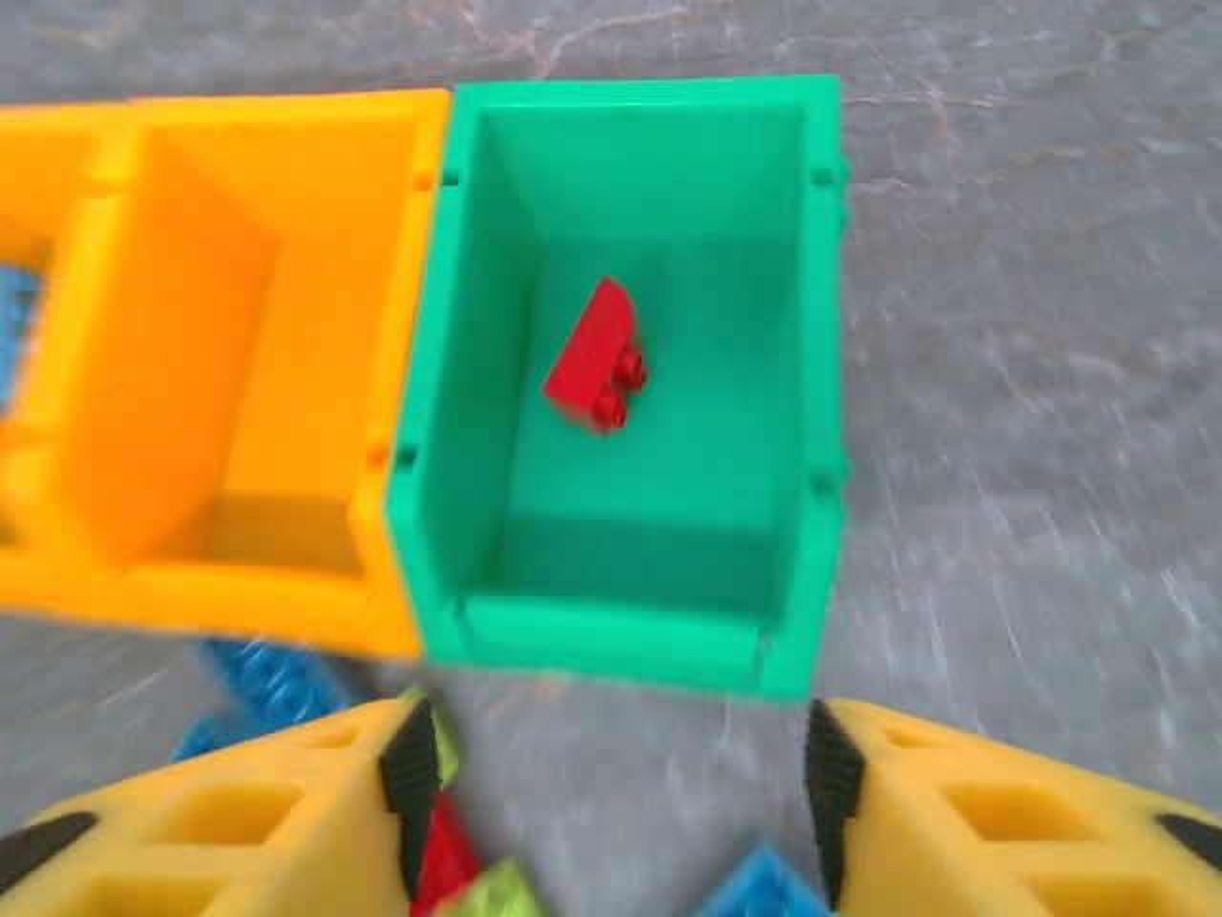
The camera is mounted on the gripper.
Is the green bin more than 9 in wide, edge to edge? Nope
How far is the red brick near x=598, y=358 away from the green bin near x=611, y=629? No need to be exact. 4 in
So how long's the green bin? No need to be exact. 7 in
